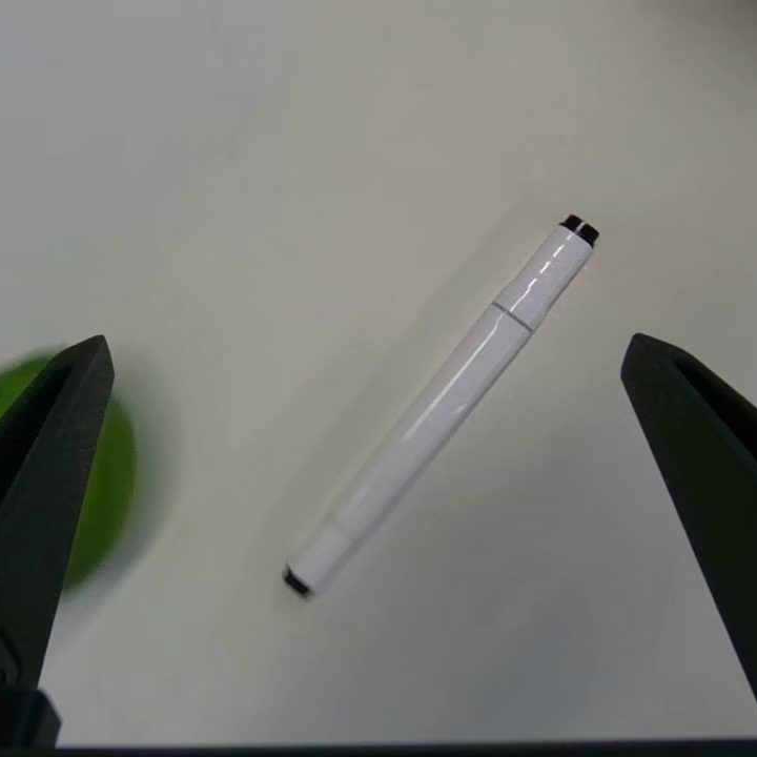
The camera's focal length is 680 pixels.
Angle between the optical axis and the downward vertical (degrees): 7
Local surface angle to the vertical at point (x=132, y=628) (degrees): 90
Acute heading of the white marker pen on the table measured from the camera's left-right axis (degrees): 52
